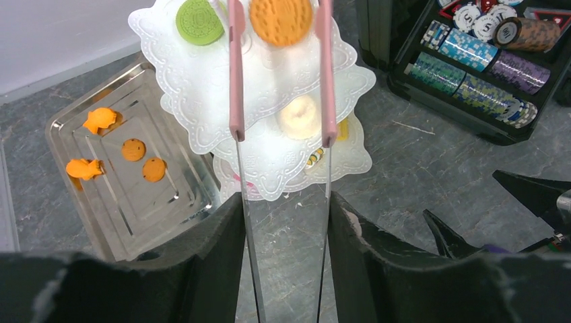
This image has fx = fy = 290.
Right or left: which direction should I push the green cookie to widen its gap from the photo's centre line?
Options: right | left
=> left
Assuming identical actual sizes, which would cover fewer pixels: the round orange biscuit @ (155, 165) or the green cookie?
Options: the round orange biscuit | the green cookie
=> the round orange biscuit
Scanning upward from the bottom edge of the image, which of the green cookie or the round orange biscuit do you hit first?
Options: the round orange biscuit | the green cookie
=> the round orange biscuit
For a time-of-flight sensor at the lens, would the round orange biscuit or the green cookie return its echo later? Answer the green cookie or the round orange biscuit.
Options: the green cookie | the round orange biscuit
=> the round orange biscuit
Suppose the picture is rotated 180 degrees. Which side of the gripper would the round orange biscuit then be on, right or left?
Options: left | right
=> right
